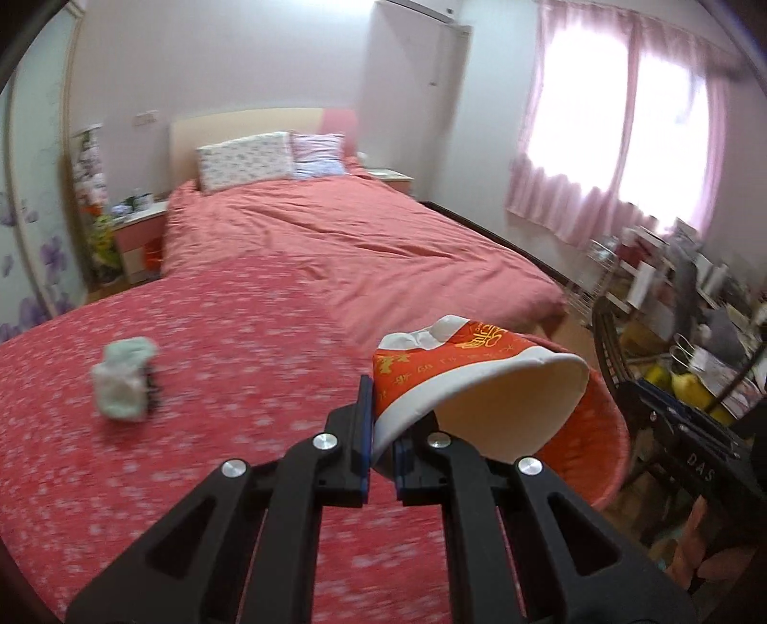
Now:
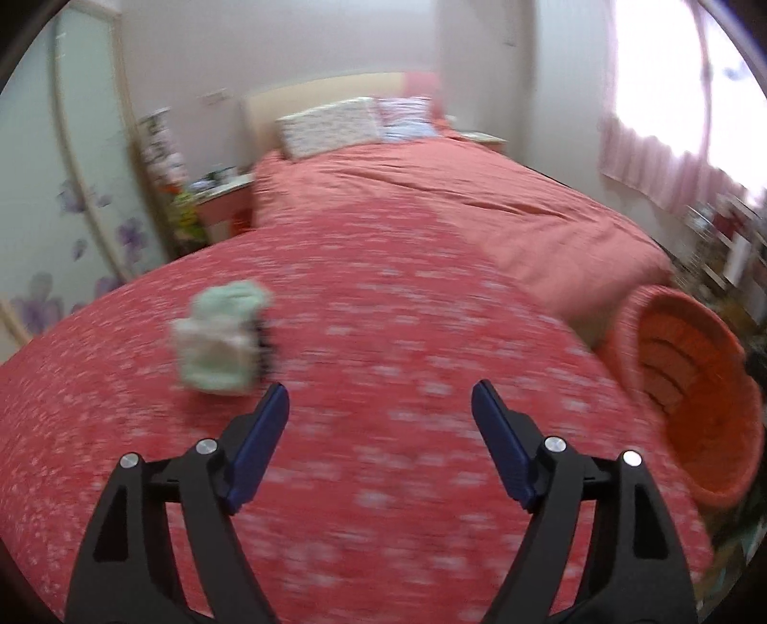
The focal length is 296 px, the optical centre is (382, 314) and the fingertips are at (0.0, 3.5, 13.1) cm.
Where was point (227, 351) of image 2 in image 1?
[128, 390]
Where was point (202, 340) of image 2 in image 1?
[112, 381]
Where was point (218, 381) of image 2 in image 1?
[123, 411]
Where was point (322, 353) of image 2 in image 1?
[191, 393]
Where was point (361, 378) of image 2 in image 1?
[215, 412]
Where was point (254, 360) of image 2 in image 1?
[146, 397]
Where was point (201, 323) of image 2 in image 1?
[111, 368]
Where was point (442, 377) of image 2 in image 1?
[270, 413]
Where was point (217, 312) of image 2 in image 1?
[121, 361]
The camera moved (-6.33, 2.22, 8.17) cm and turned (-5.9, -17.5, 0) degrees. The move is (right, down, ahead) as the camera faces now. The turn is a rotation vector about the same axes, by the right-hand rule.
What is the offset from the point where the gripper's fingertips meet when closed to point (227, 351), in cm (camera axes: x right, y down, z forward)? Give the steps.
Same point in image 1: (128, 390)
Lens distortion: too large to triangulate
Depth ≈ 17.3 cm
Right of the camera ≈ -10.1 cm
Down from the camera ≈ 2.4 cm
From the fingertips = (right, down, depth) - fingertips = (-10.1, 2.4, 17.3) - (0.0, 3.5, 13.1) = (-10.1, -1.1, 4.2) cm
Between the fingers? no
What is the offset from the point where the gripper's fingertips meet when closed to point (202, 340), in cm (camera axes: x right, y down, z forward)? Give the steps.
Same point in image 1: (112, 381)
Lens distortion: too large to triangulate
Depth ≈ 17.5 cm
Right of the camera ≈ -12.3 cm
Down from the camera ≈ 1.8 cm
From the fingertips = (right, down, depth) - fingertips = (-12.3, 1.8, 17.5) - (0.0, 3.5, 13.1) = (-12.3, -1.7, 4.4) cm
Between the fingers? no
